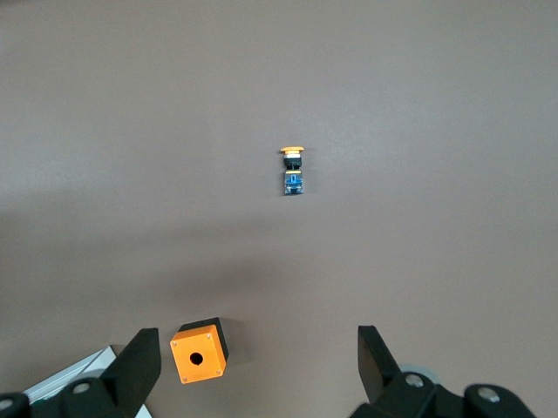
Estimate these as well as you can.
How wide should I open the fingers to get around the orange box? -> Approximately 8.7 cm
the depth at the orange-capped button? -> Approximately 54.9 cm
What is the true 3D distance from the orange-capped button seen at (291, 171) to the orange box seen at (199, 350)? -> Approximately 33.2 cm
